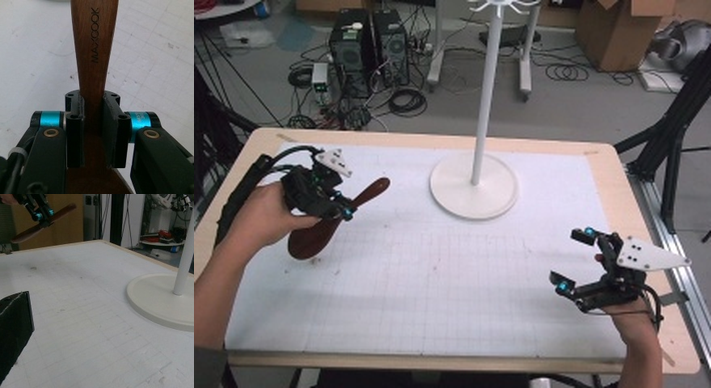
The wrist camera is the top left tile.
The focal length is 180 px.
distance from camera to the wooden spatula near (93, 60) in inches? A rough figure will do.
3in
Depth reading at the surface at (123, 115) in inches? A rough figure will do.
3in
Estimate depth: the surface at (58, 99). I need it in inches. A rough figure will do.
9in
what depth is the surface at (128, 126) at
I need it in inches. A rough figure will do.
3in
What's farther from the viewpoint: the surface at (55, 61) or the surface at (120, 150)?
The surface at (55, 61)
